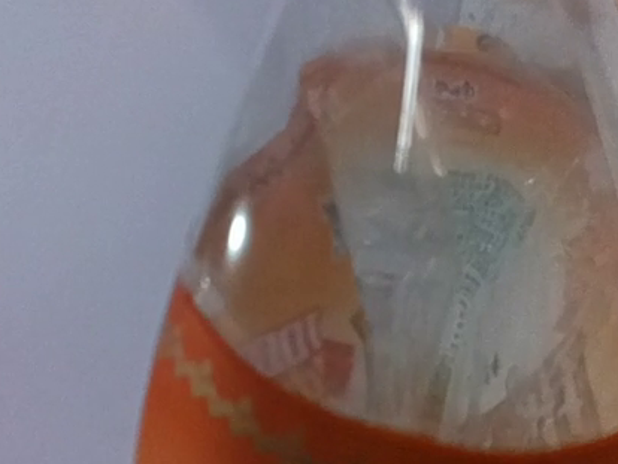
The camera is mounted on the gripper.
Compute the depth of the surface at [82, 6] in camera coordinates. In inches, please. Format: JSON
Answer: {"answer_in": 21}
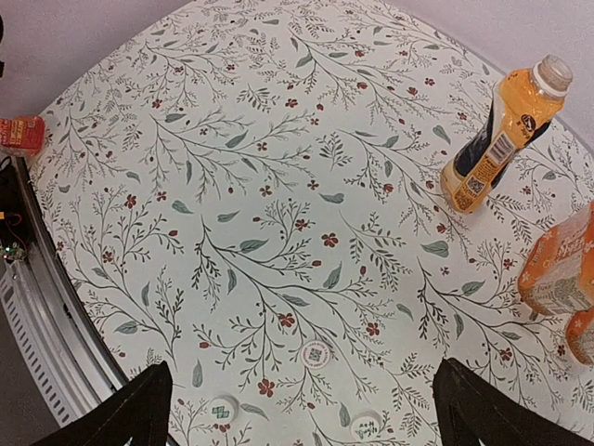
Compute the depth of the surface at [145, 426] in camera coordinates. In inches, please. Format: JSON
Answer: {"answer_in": 3}
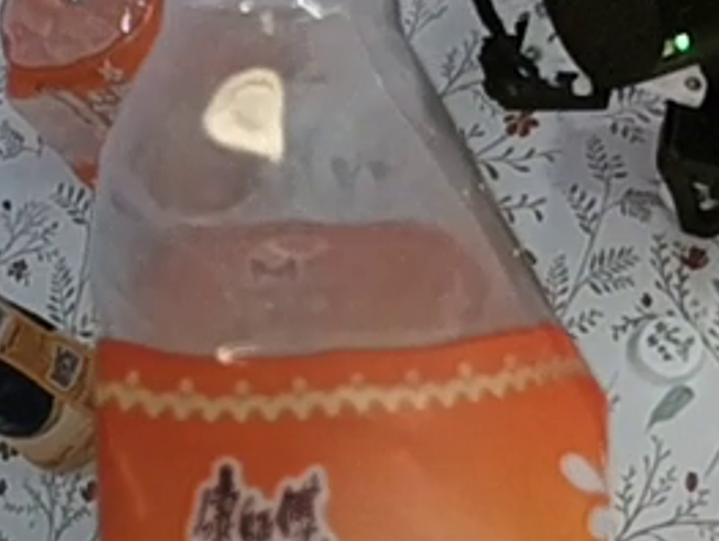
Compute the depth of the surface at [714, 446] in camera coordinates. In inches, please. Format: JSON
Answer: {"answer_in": 15}
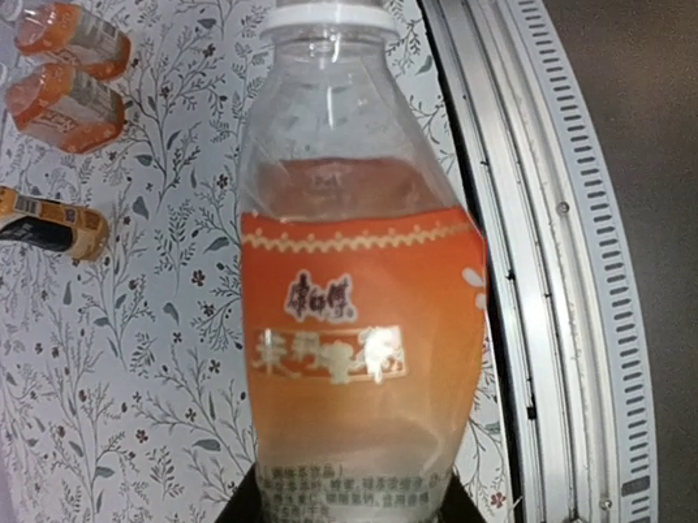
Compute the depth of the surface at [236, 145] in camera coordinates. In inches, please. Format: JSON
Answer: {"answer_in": 18}
